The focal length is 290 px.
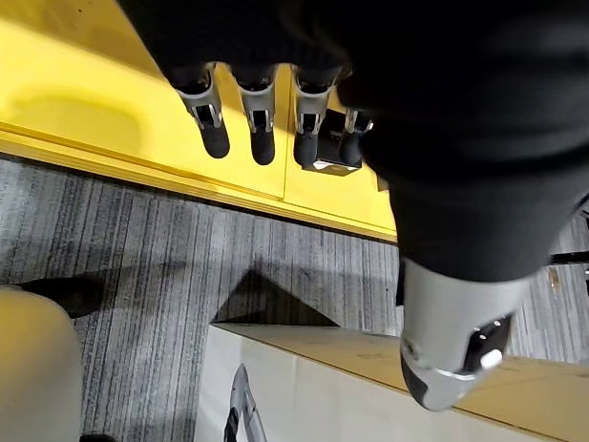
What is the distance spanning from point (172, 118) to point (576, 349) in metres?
1.665

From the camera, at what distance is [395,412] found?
0.640ft

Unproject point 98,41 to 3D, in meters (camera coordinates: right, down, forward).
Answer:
(-0.252, -0.231, 0.383)

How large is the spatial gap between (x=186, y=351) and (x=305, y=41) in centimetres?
58.8

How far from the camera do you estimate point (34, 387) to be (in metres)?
0.121

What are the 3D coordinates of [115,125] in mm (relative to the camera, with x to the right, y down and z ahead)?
(-229, -122, 378)

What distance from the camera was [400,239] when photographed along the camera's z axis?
0.201 ft

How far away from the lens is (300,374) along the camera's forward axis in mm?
284

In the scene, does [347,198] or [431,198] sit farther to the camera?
[347,198]

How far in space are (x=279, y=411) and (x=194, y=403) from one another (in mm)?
308

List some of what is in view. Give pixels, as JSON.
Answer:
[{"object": "small black square block", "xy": [331, 165]}]

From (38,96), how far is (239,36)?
41.0 cm

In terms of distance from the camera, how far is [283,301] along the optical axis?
65.0 cm

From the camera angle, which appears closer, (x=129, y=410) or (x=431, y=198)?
(x=431, y=198)

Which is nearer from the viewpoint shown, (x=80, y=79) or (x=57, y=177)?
(x=80, y=79)

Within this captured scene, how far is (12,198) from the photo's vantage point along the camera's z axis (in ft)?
1.514

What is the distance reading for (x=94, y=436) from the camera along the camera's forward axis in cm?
45.0

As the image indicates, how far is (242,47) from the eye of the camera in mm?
70
